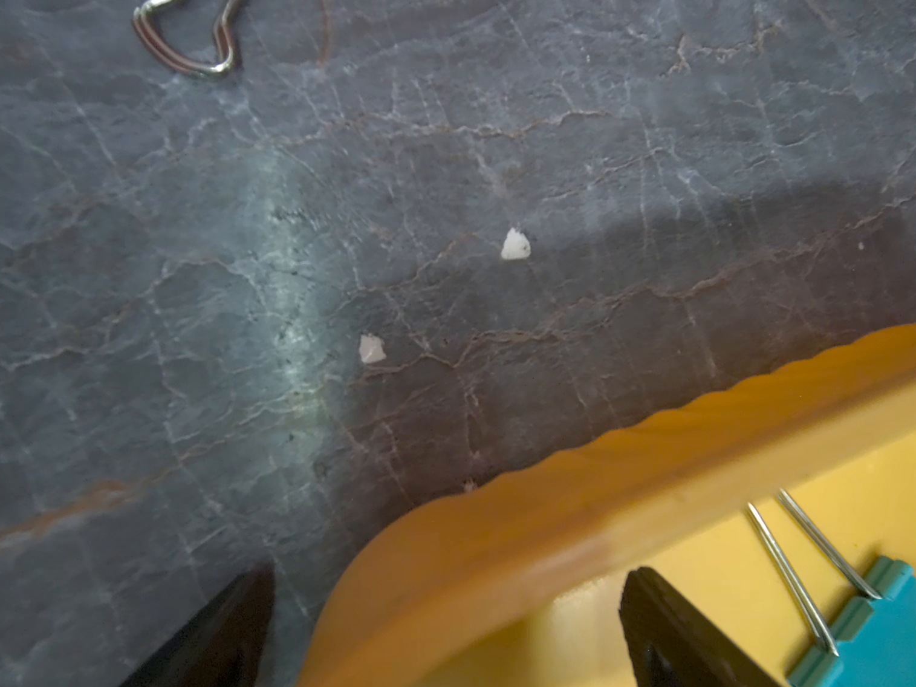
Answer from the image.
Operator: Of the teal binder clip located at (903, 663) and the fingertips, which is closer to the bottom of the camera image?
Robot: The teal binder clip located at (903, 663) is closer to the bottom edge than the fingertips.
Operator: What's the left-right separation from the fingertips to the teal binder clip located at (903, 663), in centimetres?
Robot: Probably 13.6 cm to the right.
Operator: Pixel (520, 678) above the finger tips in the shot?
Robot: No.
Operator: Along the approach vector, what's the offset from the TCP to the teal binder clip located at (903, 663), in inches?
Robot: 0.3 in more.
